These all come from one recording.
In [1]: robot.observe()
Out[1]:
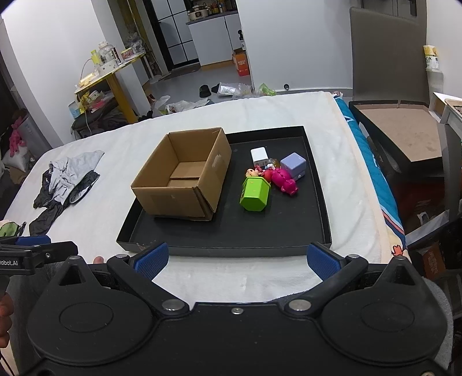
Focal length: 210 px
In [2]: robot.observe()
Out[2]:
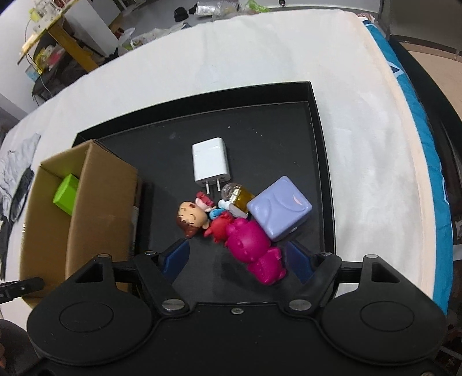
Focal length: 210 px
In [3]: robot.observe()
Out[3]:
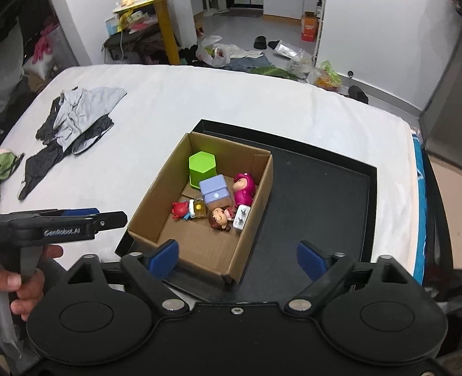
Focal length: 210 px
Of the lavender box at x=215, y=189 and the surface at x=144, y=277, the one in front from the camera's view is the surface at x=144, y=277.
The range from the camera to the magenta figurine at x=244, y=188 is 37 centimeters.
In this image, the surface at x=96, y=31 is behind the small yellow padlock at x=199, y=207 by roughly 68 centimeters.
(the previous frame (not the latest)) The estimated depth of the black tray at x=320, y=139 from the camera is 20 centimeters.
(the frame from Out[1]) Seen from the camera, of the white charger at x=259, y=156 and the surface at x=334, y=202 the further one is the white charger at x=259, y=156.
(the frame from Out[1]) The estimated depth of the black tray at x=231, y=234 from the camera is 40 centimeters.
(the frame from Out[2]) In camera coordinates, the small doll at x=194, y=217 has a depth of 20 centimeters.
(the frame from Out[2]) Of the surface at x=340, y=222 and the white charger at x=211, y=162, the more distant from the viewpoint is the white charger at x=211, y=162.
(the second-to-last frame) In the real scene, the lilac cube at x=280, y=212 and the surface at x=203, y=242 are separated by 10 centimeters, point to point.
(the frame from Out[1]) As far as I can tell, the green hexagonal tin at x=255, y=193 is 39 centimeters from the camera.
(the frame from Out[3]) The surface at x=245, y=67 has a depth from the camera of 139 centimeters.
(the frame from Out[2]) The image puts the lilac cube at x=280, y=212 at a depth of 17 centimeters.
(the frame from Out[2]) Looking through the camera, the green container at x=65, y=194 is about 22 centimeters away.
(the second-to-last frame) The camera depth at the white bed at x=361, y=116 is 22 centimeters.
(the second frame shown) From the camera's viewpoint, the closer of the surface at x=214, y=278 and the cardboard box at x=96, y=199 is the cardboard box at x=96, y=199.
